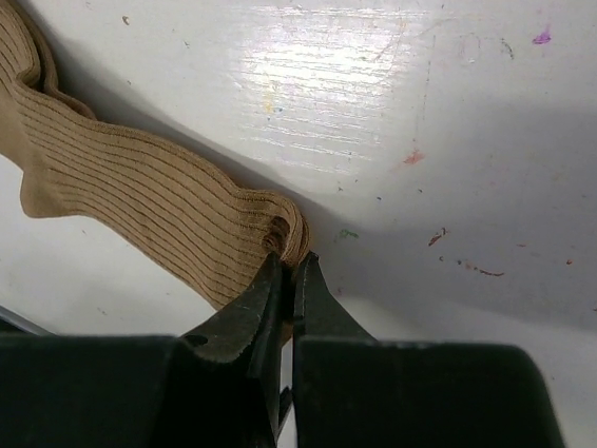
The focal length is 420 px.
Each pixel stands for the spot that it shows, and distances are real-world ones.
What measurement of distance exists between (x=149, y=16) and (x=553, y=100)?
4.67 inches

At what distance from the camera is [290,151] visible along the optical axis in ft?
0.440

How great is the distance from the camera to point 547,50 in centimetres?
8.5

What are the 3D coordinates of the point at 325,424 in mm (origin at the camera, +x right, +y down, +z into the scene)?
(2, 14, 30)

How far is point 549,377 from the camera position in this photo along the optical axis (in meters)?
0.137

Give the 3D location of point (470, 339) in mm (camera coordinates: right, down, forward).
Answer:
(60, 41, 144)

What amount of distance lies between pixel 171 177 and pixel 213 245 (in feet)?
0.105

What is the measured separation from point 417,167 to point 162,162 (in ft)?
0.316

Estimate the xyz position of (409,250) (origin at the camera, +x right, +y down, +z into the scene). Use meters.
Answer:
(0.036, 0.009, 0.134)

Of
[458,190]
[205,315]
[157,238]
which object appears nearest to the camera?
[458,190]

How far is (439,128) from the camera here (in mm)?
106

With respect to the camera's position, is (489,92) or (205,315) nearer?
(489,92)

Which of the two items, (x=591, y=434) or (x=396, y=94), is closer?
(x=396, y=94)

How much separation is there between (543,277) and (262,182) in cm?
9.4

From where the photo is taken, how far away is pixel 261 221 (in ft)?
0.505

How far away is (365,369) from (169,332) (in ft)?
0.831

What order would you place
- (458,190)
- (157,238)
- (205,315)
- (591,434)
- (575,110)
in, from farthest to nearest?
(205,315)
(157,238)
(591,434)
(458,190)
(575,110)

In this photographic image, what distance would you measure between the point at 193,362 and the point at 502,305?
11.6 cm

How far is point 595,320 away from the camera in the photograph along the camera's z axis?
11.7 cm

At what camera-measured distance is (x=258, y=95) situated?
128mm

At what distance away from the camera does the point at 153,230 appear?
186mm

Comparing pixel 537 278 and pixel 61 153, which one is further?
pixel 61 153

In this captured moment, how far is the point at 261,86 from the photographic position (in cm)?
12.5
